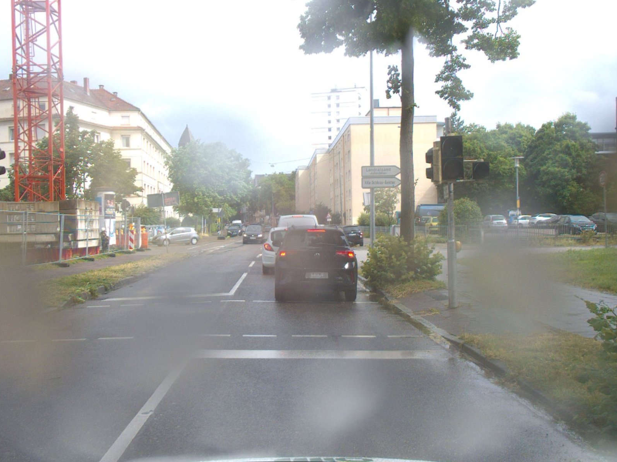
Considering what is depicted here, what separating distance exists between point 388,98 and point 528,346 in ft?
31.6

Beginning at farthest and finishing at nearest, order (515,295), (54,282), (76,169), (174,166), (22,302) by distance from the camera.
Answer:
(174,166) > (76,169) > (54,282) > (22,302) > (515,295)

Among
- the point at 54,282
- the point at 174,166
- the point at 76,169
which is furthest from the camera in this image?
the point at 174,166

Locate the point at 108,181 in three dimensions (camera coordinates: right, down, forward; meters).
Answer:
(-14.56, -3.40, 44.83)

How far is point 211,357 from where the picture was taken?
7.43 m

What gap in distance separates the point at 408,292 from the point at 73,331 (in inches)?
278

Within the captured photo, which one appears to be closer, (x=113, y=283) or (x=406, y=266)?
(x=406, y=266)

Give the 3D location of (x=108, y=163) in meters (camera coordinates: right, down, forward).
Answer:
(-14.90, -4.83, 45.85)

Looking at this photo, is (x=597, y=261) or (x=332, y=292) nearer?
(x=332, y=292)

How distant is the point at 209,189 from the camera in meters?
69.2

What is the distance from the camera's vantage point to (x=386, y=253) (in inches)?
604

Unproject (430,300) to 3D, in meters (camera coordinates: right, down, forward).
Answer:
(2.41, 1.30, 12.34)

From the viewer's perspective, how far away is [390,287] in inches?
505

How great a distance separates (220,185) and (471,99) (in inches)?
2210

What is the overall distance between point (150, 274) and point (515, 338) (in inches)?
642

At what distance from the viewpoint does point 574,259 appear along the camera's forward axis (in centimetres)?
1875

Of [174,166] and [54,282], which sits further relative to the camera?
[174,166]

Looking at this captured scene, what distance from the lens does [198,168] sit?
6972 cm

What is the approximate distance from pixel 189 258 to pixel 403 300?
19619mm

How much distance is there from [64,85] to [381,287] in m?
27.2

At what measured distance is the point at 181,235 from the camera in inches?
2013

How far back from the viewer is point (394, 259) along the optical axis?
15019mm

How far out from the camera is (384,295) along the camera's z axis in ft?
45.8
